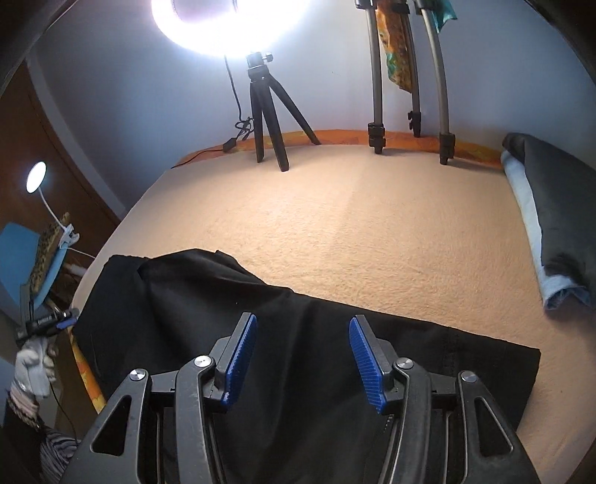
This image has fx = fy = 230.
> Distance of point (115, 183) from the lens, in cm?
100.5 centimetres
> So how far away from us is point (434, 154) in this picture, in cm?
29.3 centimetres
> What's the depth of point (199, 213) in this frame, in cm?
35.1 centimetres
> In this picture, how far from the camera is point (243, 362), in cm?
8.6 centimetres
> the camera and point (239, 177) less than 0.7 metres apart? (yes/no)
Yes
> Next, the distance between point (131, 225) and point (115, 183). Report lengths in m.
0.990 metres
